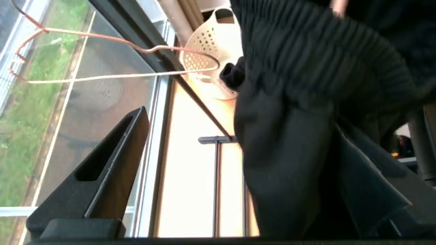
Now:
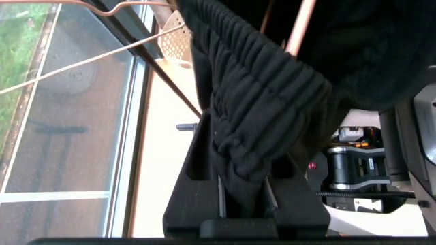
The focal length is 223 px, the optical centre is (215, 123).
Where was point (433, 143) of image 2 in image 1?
out of view
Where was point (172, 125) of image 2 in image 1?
[194, 138]
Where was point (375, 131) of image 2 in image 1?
[404, 141]
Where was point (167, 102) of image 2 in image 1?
[188, 116]
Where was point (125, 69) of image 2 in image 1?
[149, 85]
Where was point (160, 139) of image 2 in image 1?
[182, 153]
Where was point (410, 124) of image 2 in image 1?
out of view
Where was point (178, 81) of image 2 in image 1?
[199, 95]
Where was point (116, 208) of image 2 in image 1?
[140, 223]
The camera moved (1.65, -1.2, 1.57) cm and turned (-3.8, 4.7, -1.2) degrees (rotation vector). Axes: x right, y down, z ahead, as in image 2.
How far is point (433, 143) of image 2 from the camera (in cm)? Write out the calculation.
Same point in image 1: out of view, so can't triangulate
Estimated depth ≈ 32.4 cm
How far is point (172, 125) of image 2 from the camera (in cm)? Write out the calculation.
Same point in image 1: (194, 138)
Lens distortion: small
Without the rotation = (194, 138) rotated by (3.8, -4.7, 1.2) degrees = (175, 123)
Parallax in x = 175 − 172 = 3 px, too small to triangulate
Estimated depth ≈ 136.5 cm
